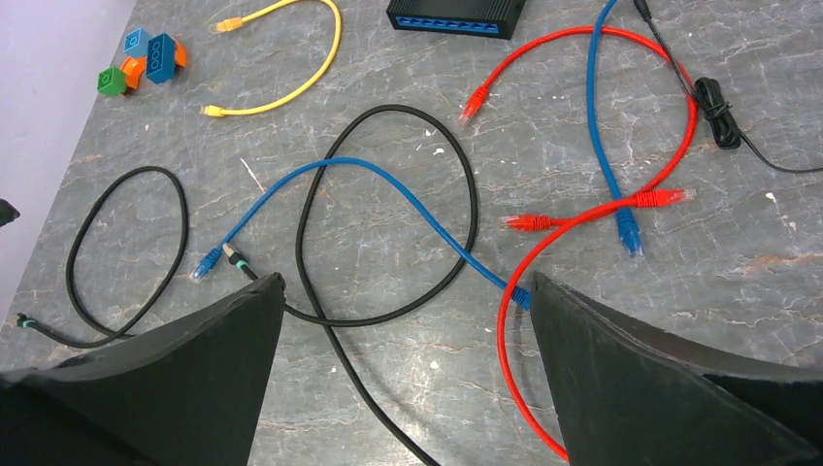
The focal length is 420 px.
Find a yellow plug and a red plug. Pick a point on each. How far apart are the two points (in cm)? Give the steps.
Yellow plug: at (232, 23), depth ≈ 56.7 cm
Red plug: at (478, 97), depth ≈ 40.8 cm
Difference across the image ≈ 34.5 cm
Depth difference = 56.7 - 40.8 = 15.9 cm
Distance = sqrt(difference across the image^2 + depth difference^2) = sqrt(34.5^2 + 15.9^2) = 38.0 cm
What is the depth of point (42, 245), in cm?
60.9
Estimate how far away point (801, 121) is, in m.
0.315
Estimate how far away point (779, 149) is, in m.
0.315
